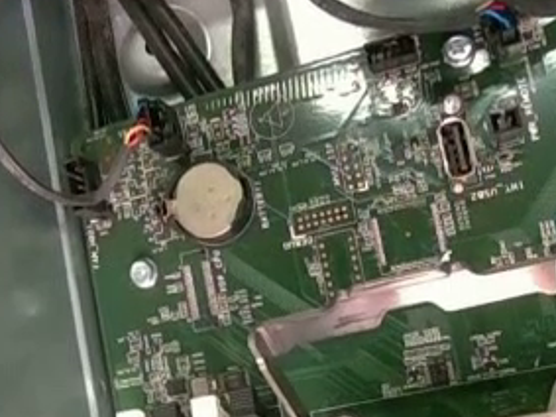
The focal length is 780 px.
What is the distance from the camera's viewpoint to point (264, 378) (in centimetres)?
19.0

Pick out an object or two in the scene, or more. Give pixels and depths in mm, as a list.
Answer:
- coin battery (211, 203): 196 mm
- cpu cover (427, 292): 182 mm

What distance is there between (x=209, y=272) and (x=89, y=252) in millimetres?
34

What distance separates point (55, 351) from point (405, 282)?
0.086 m

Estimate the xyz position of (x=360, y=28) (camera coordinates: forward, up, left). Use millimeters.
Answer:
(212, 47, -22)

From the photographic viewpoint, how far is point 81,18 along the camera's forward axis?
0.233m

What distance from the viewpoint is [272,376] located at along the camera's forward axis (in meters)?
0.184

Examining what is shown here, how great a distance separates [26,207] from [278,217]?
6.2 cm

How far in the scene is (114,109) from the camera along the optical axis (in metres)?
0.228

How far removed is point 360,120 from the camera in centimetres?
19.3

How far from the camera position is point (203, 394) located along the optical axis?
0.632 feet

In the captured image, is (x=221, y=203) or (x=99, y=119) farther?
(x=99, y=119)

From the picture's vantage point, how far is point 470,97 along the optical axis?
186 millimetres

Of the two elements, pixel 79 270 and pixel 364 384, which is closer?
pixel 364 384

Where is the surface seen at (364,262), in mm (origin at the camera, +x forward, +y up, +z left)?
(189, -13, -21)

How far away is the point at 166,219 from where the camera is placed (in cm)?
20.0

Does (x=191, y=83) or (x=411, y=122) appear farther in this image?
(x=191, y=83)

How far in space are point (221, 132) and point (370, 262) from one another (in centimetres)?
5.1
